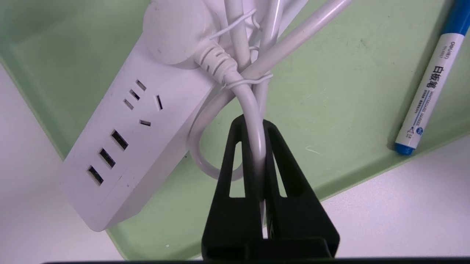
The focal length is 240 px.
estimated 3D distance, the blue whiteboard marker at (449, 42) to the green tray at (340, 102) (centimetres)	9.8
